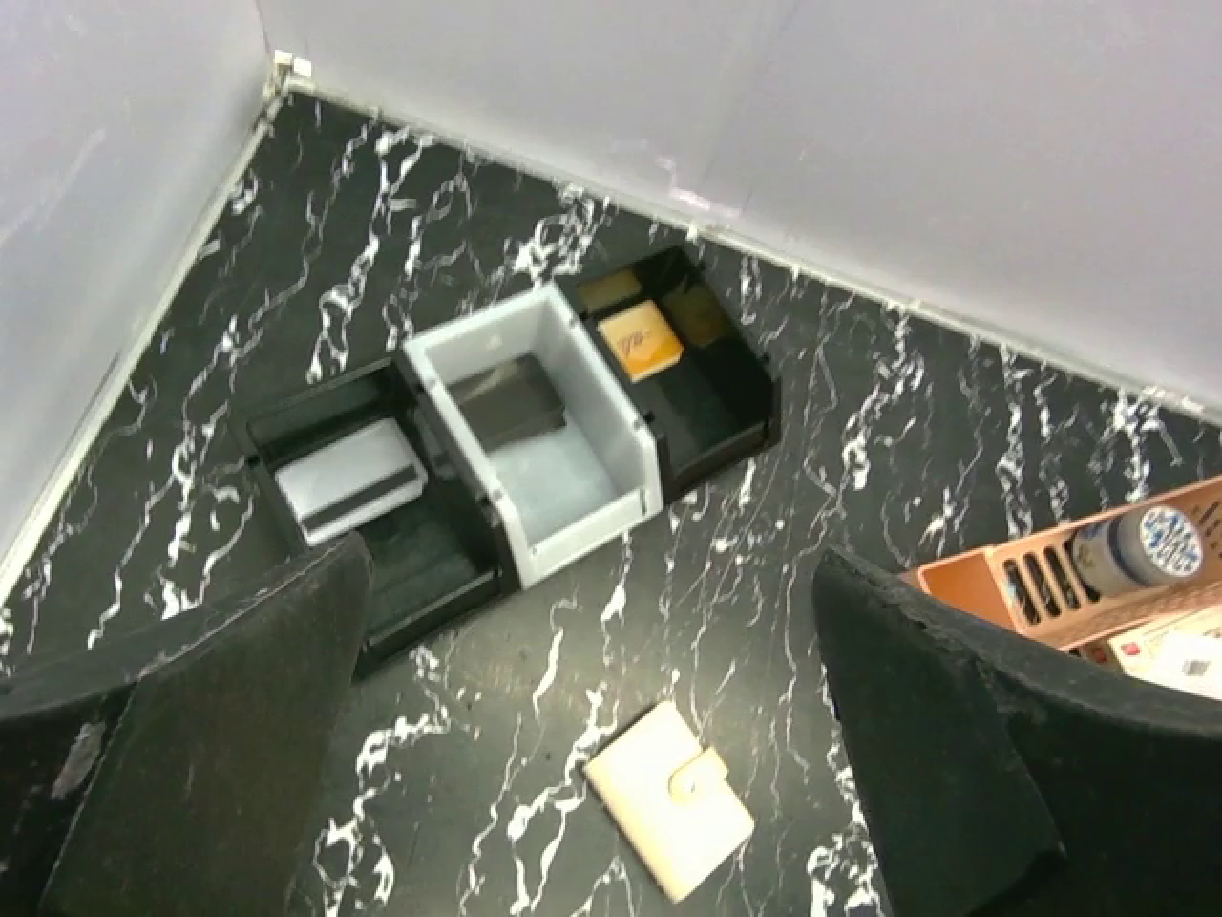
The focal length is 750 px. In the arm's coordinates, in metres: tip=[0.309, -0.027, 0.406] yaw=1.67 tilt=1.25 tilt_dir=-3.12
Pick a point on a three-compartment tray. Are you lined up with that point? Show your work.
Three-compartment tray: pixel (615, 430)
Where the gripper would land if lowered vertically: (452, 694)
Gap right in the image ≈ 0.098 m
Gap up in the image ≈ 0.181 m
Image right, in the arm's axes = (cos(yaw), sin(yaw)) = (cos(1.67), sin(1.67)) = (-0.099, 0.995)
Image up, in the arm's axes = (-sin(yaw), cos(yaw)) = (-0.995, -0.099)
Move = gap right × image right + gap up × image up = 0.098 × (-0.099, 0.995) + 0.181 × (-0.995, -0.099) = (-0.190, 0.080) m
Goal = tip + move = (0.309, -0.027) + (-0.190, 0.080) = (0.119, 0.053) m
Distance to move = √((-0.190)² + 0.080²) = 0.206 m
Lined up (within 0.02 m)? 0.206 ≥ 0.02, so no
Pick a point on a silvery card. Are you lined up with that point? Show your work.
Silvery card: pixel (350, 482)
Where the gripper would land if lowered vertically: (452, 694)
Gap right in the image ≈ -0.083 m
Gap up in the image ≈ 0.142 m
Image right, in the arm's axes = (cos(yaw), sin(yaw)) = (cos(1.67), sin(1.67)) = (-0.099, 0.995)
Image up, in the arm's axes = (-sin(yaw), cos(yaw)) = (-0.995, -0.099)
Move = gap right × image right + gap up × image up = -0.083 × (-0.099, 0.995) + 0.142 × (-0.995, -0.099) = (-0.133, -0.097) m
Goal = tip + move = (0.309, -0.027) + (-0.133, -0.097) = (0.176, -0.124) m
Distance to move = √((-0.133)² + (-0.097)²) = 0.165 m
Lined up (within 0.02 m)? 0.165 ≥ 0.02, so no
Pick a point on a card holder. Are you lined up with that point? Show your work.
Card holder: pixel (671, 797)
Where the gripper would land if lowered vertically: (452, 694)
Gap right in the image ≈ 0.148 m
Gap up in the image ≈ -0.065 m
Image right, in the arm's axes = (cos(yaw), sin(yaw)) = (cos(1.67), sin(1.67)) = (-0.099, 0.995)
Image up, in the arm's axes = (-sin(yaw), cos(yaw)) = (-0.995, -0.099)
Move = gap right × image right + gap up × image up = 0.148 × (-0.099, 0.995) + (-0.065) × (-0.995, -0.099) = (0.050, 0.154) m
Goal = tip + move = (0.309, -0.027) + (0.050, 0.154) = (0.359, 0.127) m
Distance to move = √(0.050² + 0.154²) = 0.162 m
Lined up (within 0.02 m)? 0.162 ≥ 0.02, so no
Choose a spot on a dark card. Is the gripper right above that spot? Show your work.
Dark card: pixel (505, 404)
Where the gripper would land if lowered vertically: (452, 694)
Gap right in the image ≈ 0.024 m
Gap up in the image ≈ 0.218 m
Image right, in the arm's axes = (cos(yaw), sin(yaw)) = (cos(1.67), sin(1.67)) = (-0.099, 0.995)
Image up, in the arm's axes = (-sin(yaw), cos(yaw)) = (-0.995, -0.099)
Move = gap right × image right + gap up × image up = 0.024 × (-0.099, 0.995) + 0.218 × (-0.995, -0.099) = (-0.219, 0.002) m
Goal = tip + move = (0.309, -0.027) + (-0.219, 0.002) = (0.090, -0.025) m
Distance to move = √((-0.219)² + 0.002²) = 0.219 m
Lined up (within 0.02 m)? 0.219 ≥ 0.02, so no
